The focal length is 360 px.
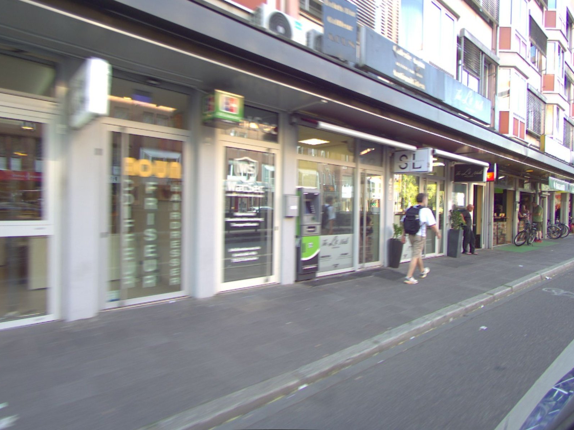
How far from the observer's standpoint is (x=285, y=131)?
632cm

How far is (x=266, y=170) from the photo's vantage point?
6.17 m

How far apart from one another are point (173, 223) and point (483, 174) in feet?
34.1

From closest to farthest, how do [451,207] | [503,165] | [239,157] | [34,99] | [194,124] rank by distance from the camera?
[34,99] < [194,124] < [239,157] < [451,207] < [503,165]

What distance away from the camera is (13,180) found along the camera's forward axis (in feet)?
12.6

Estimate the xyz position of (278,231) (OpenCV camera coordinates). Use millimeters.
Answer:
(-159, 283, 6325)

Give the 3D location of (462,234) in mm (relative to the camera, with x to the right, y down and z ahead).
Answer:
(5213, 560, 10727)

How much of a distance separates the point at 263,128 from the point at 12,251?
4.57m

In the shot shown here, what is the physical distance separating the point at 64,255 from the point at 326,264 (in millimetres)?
4599

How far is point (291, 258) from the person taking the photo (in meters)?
6.44

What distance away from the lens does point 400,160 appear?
27.7 feet

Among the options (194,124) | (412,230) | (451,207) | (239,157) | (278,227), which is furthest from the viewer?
(451,207)

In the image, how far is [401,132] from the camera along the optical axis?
8225mm

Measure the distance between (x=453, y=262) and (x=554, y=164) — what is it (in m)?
9.72

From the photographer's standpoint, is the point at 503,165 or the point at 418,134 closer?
the point at 418,134

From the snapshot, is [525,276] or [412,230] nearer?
[412,230]

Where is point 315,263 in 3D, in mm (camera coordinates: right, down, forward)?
(528, 889, 6737)

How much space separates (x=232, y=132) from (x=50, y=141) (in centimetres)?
248

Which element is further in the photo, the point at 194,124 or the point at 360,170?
the point at 360,170

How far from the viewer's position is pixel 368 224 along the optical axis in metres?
9.51

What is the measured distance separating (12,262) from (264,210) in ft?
13.8

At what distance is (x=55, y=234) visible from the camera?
403 centimetres

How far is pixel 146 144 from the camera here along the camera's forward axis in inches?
248
